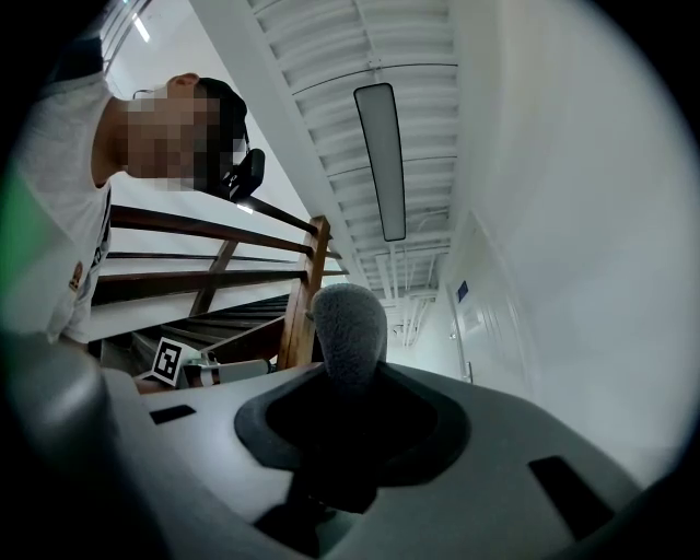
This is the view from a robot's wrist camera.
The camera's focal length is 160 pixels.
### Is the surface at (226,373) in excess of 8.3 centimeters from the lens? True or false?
true

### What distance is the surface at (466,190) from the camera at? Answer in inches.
42

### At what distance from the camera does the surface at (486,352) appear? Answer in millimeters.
989

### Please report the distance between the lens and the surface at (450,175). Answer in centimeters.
124

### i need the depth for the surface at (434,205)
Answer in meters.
1.54

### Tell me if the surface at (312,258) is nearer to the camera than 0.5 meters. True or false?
false

